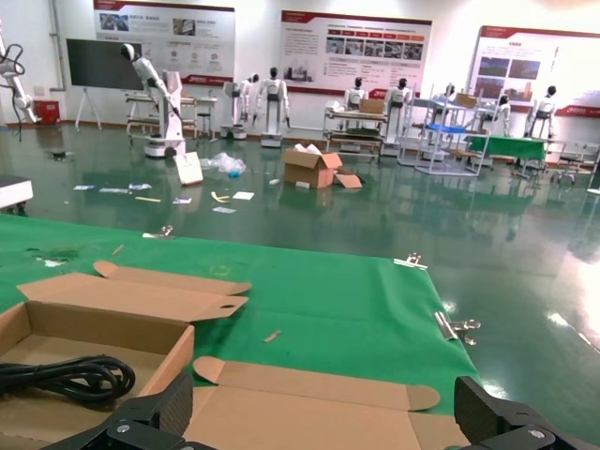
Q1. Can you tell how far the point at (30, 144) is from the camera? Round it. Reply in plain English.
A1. Maybe 18 feet.

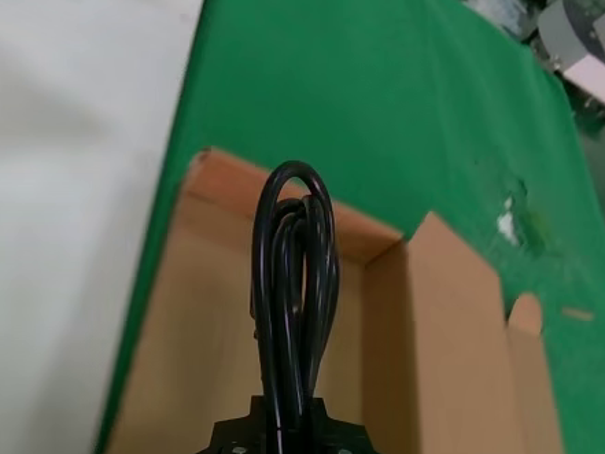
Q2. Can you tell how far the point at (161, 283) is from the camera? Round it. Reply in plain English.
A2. Maybe 1 foot.

